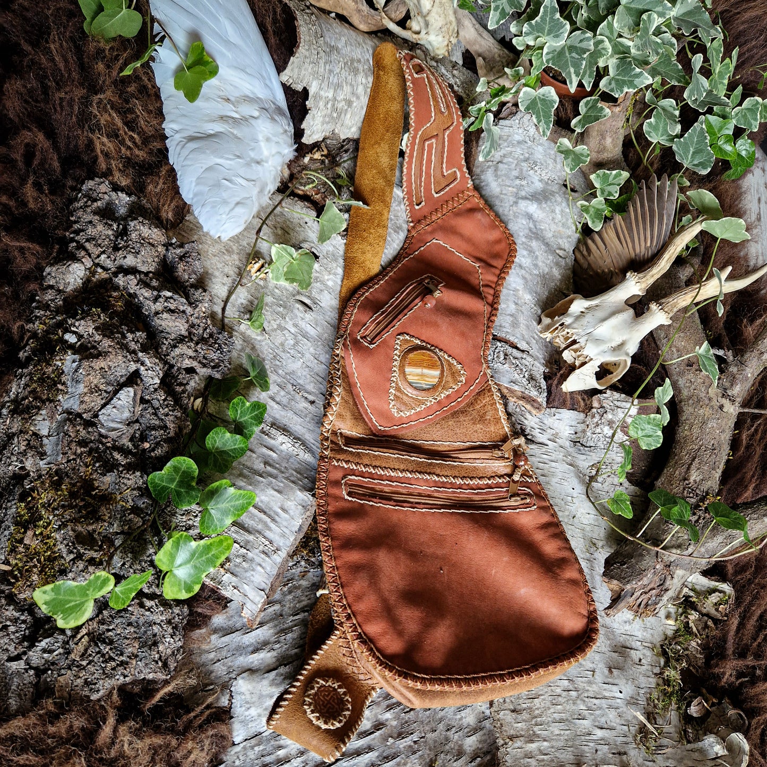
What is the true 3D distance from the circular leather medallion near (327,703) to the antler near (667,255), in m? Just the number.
0.399
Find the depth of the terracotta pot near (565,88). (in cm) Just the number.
57.9
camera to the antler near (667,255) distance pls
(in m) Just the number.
0.519
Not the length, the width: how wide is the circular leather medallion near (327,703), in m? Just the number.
0.036
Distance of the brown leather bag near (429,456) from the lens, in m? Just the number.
0.521
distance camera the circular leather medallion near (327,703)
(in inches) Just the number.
18.1
